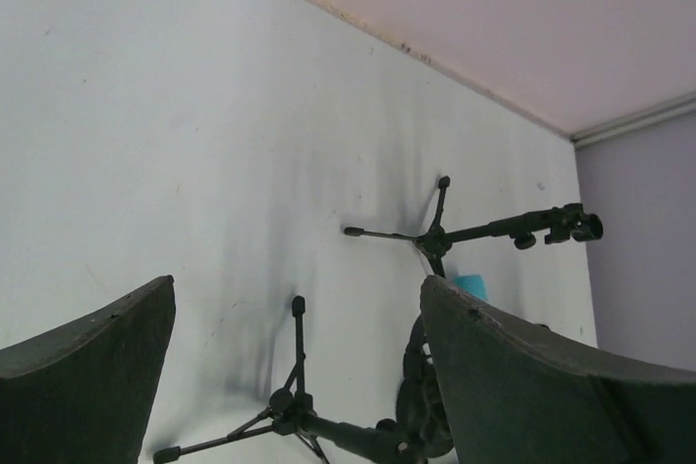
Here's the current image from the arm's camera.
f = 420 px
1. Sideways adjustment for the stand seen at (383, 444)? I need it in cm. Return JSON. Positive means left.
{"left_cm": -6}
